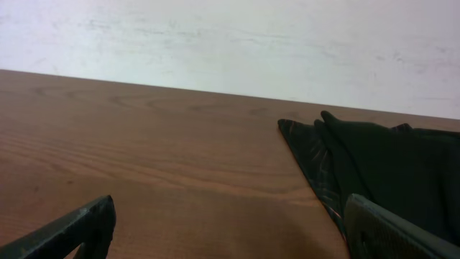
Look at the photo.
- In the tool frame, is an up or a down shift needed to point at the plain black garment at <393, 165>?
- It's down.
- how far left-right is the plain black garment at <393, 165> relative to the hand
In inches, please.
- Maybe 10.0 inches to the right.
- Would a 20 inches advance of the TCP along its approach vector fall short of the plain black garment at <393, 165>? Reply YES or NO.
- NO.
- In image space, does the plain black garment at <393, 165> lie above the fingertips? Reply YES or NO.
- YES.
